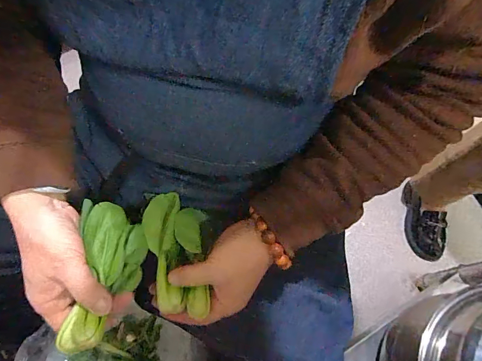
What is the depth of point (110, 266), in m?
0.327
